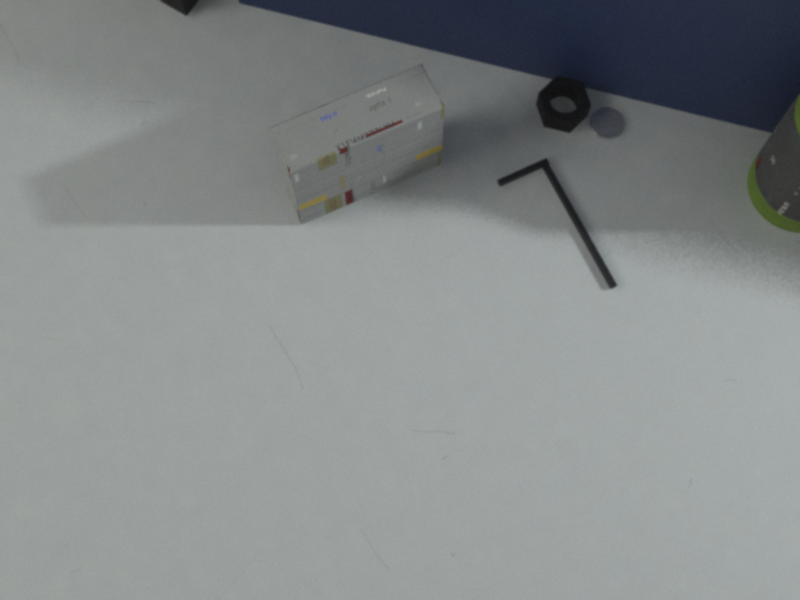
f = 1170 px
In camera coordinates, the coin at pixel (607, 123) has a depth of 64.7 centimeters.
The camera sees the hex key at pixel (569, 210) at a depth of 63.0 centimeters.
Looking through the camera, the nut at pixel (567, 91) is about 64.8 centimeters away.
From the lens, the point at (465, 444) is about 59.5 centimeters away.
Taking depth into account, the nut at pixel (567, 91) and the hex key at pixel (569, 210) are 7.0 centimeters apart.
